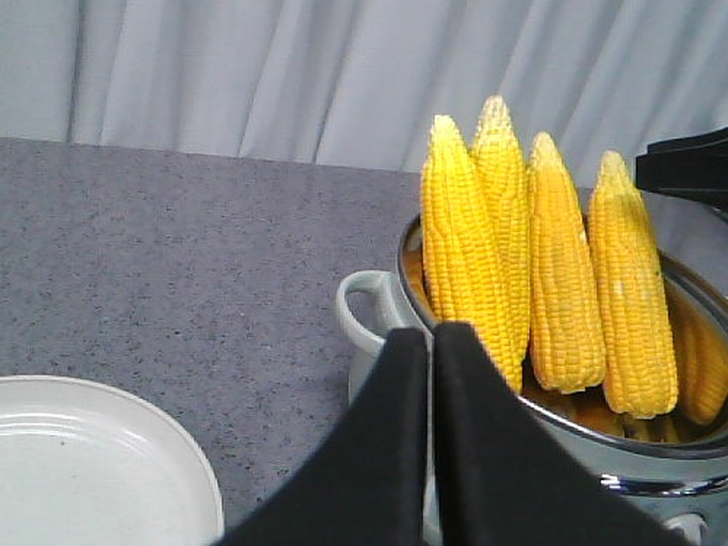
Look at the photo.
lateral correction for the pot seen at (682, 464) = right
the corn cob seen at (568, 348) distance (gripper tips) (m) = 0.361
end effector tip to the white plate seen at (95, 485) distance (m) = 0.339
the pot seen at (682, 464) offset from the jaw tips along pointing direction (m) = 0.172
